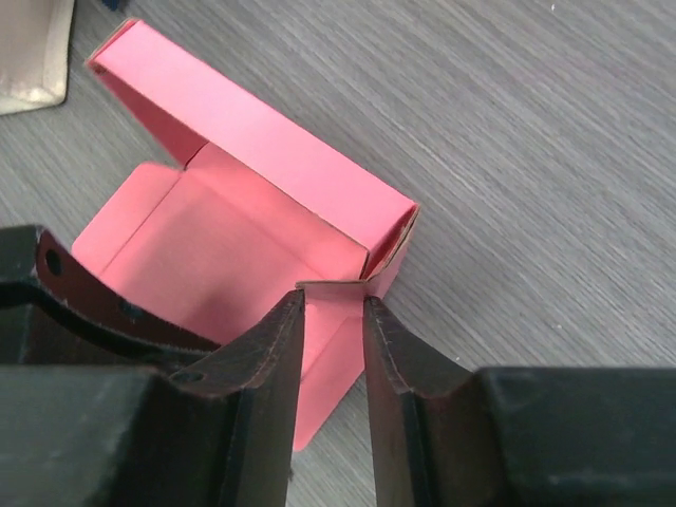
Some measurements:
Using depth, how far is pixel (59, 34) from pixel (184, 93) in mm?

169 millimeters

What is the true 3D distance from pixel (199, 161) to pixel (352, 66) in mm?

97 millimeters

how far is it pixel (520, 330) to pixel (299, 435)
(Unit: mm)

113 millimeters

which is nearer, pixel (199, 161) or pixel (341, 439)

Pixel (341, 439)

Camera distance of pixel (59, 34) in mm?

240 millimeters

